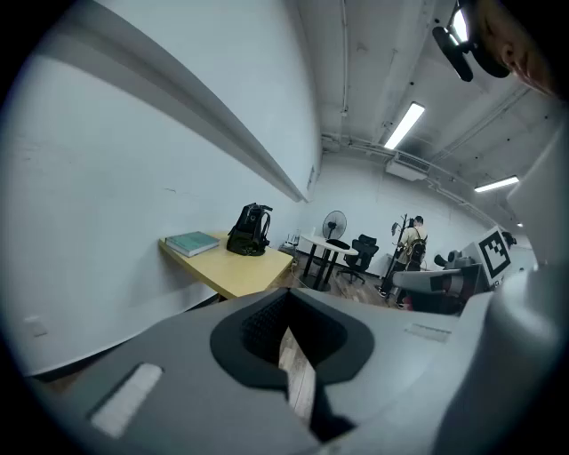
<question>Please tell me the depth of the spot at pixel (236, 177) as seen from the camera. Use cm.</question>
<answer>Maybe 96 centimeters.</answer>
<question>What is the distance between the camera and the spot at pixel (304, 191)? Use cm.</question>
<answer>The camera is 243 centimeters from the spot at pixel (304, 191).</answer>
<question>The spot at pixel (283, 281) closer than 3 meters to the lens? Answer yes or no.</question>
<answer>yes</answer>
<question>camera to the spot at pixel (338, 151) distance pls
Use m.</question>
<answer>That's 3.11 meters.</answer>
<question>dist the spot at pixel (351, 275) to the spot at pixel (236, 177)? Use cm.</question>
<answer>My estimate is 295 centimeters.</answer>
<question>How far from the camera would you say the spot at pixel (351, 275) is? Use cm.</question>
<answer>Its depth is about 270 centimeters.</answer>
